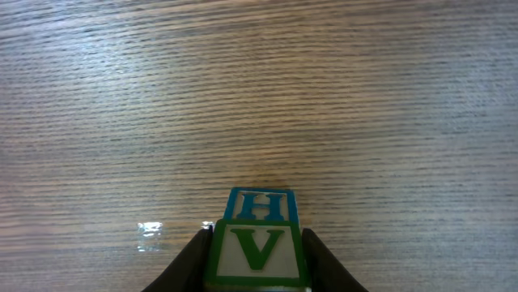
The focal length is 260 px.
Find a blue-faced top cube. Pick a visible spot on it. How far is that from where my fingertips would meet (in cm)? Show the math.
Where the fingertips would meet: at (256, 241), depth ≈ 9.5 cm
Blue-faced top cube: at (256, 203), depth ≈ 10.7 cm
Ahead = object depth - fingertip depth = 10.7 - 9.5 = 1.2 cm
Right of the fingertips ≈ 0.0 cm
Down from the fingertips ≈ -1.1 cm
Total distance = sqrt(ahead^2 + right^2 + down^2) = sqrt(1.2^2 + 0.0^2 + (-1.1)^2) = 1.6 cm
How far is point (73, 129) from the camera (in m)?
0.12
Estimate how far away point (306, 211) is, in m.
0.13
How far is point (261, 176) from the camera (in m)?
0.12
